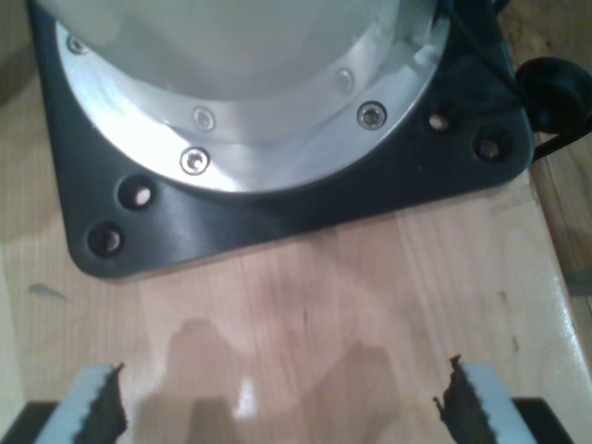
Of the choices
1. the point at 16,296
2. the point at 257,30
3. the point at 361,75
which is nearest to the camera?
the point at 257,30

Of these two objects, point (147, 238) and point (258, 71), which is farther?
point (147, 238)

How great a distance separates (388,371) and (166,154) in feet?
0.303

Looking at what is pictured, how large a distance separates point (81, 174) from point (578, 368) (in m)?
0.161

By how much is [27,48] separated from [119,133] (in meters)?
0.058

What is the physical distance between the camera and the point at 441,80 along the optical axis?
0.175 meters

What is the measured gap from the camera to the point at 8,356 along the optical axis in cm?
18.0

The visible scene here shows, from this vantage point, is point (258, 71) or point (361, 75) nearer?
point (258, 71)

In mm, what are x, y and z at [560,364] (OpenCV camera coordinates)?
(76, 40, 165)

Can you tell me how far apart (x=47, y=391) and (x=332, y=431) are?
8.9 centimetres

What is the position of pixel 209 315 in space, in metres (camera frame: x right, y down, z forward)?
(-0.027, 0.028, 0.176)

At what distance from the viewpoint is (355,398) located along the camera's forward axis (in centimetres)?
16.8

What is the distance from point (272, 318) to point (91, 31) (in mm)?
96

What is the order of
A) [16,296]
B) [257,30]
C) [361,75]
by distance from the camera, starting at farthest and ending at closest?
1. [16,296]
2. [361,75]
3. [257,30]

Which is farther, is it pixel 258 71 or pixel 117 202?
pixel 117 202

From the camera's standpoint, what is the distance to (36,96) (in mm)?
192

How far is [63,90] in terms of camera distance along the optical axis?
184 mm

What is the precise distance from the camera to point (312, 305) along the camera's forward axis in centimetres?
17.3

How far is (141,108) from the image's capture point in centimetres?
16.9

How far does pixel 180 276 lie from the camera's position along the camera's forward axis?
0.585ft

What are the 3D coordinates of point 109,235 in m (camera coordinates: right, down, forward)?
(-0.059, 0.003, 0.180)

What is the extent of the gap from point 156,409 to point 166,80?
10.0cm

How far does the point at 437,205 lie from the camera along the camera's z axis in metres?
0.174
